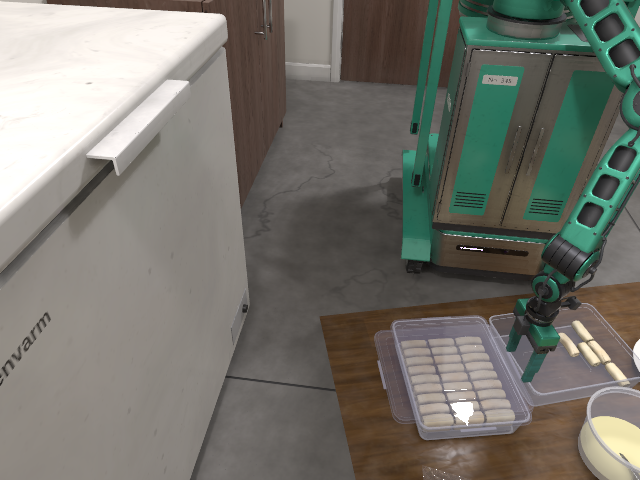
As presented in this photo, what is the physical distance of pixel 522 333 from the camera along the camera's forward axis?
1.150 m

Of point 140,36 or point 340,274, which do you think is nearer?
point 140,36

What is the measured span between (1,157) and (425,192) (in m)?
1.467

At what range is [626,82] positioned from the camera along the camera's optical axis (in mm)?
928

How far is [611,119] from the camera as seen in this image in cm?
120.1

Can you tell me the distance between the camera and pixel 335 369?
1330 millimetres

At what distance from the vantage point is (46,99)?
2.016 ft

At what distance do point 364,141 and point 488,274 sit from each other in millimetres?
1084

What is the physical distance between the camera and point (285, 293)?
156.0 cm

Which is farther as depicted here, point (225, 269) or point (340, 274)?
point (340, 274)

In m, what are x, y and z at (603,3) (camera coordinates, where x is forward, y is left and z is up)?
(0.971, -0.563, 0.470)

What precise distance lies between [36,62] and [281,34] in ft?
5.306

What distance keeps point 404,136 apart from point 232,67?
1185mm

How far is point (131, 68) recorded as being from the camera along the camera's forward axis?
710 mm

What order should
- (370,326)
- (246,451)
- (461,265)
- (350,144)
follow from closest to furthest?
(246,451) < (370,326) < (461,265) < (350,144)

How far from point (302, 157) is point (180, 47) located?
148.8 cm

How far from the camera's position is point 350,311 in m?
1.504

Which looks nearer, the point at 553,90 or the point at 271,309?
the point at 553,90

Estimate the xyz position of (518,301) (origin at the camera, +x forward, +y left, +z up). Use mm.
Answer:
(1188, -483, -149)

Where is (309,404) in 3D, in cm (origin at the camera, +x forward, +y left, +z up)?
(124.4, 2.7, -41.9)

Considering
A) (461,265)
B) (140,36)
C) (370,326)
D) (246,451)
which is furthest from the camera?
(461,265)

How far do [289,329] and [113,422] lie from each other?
78.9 centimetres

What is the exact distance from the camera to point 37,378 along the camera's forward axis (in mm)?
504
